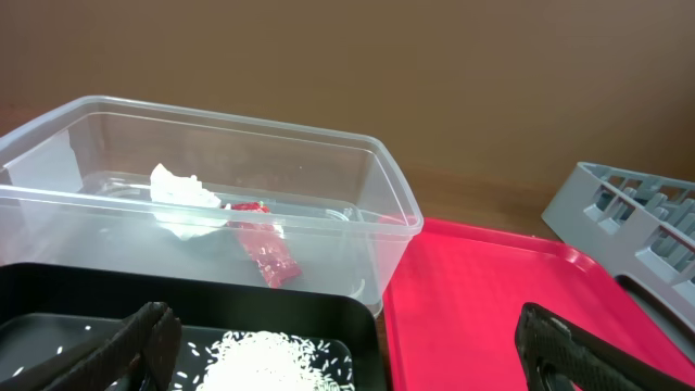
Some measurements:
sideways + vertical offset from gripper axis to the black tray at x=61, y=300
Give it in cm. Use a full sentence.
The sideways and vertical offset from the gripper's axis to the black tray at x=61, y=300 is 20.3 cm to the left and 10.3 cm down.
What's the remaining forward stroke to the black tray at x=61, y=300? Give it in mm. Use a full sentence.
The forward distance from the fingertips along the gripper's pointing direction to the black tray at x=61, y=300 is 118 mm.
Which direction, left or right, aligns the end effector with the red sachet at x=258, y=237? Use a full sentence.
To center on the red sachet at x=258, y=237, the arm must translate left.
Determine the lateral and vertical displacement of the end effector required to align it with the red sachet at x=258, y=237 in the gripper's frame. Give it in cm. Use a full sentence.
Aligning the claw with the red sachet at x=258, y=237 in gripper coordinates takes 6.4 cm to the left and 6.5 cm down.
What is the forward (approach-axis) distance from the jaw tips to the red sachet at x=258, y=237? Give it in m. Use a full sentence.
The approach-axis offset between the TCP and the red sachet at x=258, y=237 is 0.143 m.
